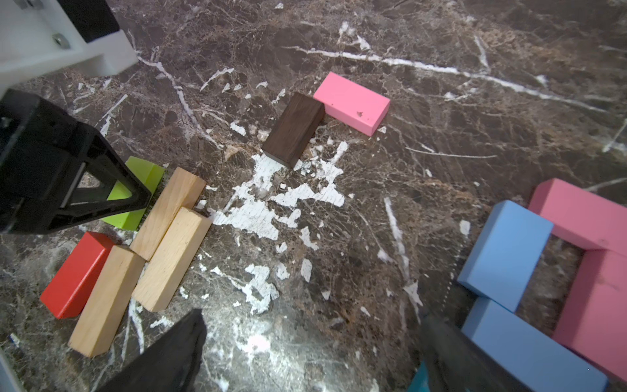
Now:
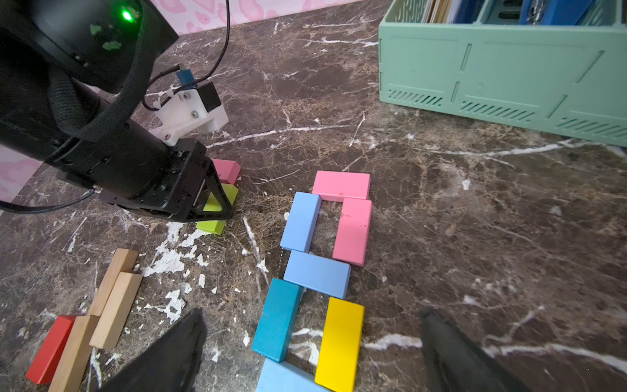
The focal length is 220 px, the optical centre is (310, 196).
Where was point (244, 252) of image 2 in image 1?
[382, 255]
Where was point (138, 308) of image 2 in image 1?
[202, 267]
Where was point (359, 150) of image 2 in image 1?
[623, 166]
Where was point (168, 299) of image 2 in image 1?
[250, 275]
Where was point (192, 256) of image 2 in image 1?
[292, 224]
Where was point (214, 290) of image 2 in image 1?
[325, 294]
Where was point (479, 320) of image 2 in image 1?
out of view
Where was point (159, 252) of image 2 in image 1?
[238, 195]
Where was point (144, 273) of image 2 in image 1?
[213, 219]
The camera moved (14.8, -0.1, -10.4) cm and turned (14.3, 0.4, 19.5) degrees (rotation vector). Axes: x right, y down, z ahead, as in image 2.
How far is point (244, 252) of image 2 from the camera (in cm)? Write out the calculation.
In image 1: (382, 255)
Lens distortion: small
With the camera's turn undone = (382, 255) rotated by (-14.3, -0.4, -19.5) degrees = (413, 287)
Shift in x = 413 − 244 = 169 px
Pixels from centre = 413 − 310 = 103 px
Depth = (focal length × move right − pixels from centre × move ahead) / shift = (220 × 14.8 − 103 × (-10.4)) / 169 = (3256 − (-1071.2)) / 169 = 4327.2 / 169 = 25.6 cm
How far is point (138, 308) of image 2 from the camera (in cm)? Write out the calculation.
In image 1: (202, 267)
Lens distortion: small, but non-square pixels can throw off triangulation
Depth ≈ 26.6 cm
